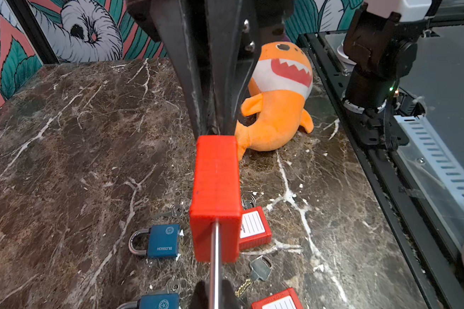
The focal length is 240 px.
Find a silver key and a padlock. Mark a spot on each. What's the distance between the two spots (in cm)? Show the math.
Silver key: pixel (259, 265), depth ≈ 26.9 cm
Padlock: pixel (163, 238), depth ≈ 28.7 cm
Gap across the image ≈ 11.5 cm
Depth gap = 28.7 − 26.9 = 1.8 cm
Total distance = √(gap across the image² + depth gap²) = √(11.5² + 1.8²) = 11.6 cm
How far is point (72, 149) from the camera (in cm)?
42.3
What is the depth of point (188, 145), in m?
0.41
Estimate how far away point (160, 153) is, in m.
0.40
